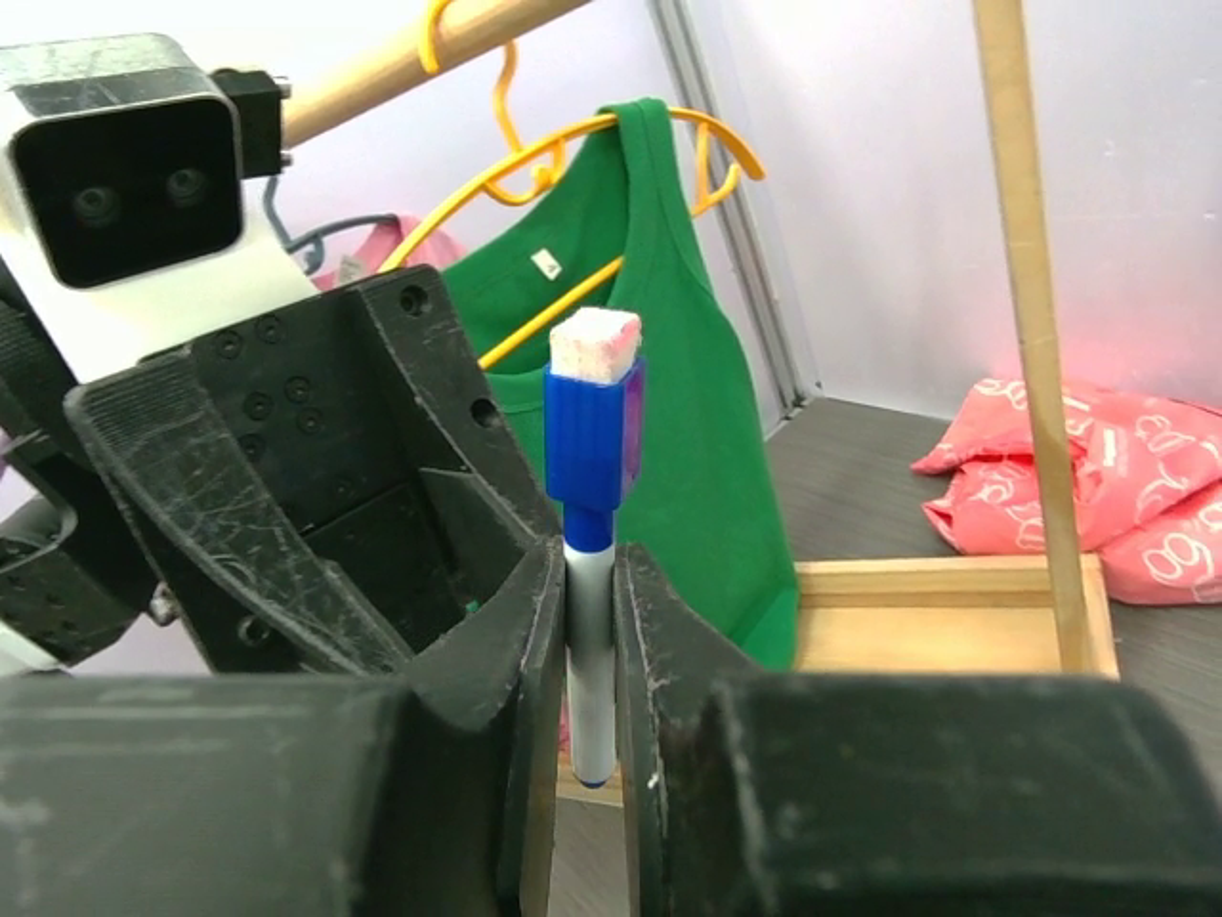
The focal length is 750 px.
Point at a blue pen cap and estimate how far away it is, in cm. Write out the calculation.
Position in the image: (592, 421)
Edge pixels: (545, 453), (640, 453)
Size in the image = 640 - 545 = 95 px
Physical size: about 1.5 cm
Distance = focal length * physical size / size in the image = 750 * 1.5 / 95 = 11.8 cm
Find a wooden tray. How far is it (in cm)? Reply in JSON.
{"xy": [948, 616], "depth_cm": 65.1}
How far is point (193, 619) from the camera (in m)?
0.16
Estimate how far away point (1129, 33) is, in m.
0.55
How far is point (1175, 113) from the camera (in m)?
0.56
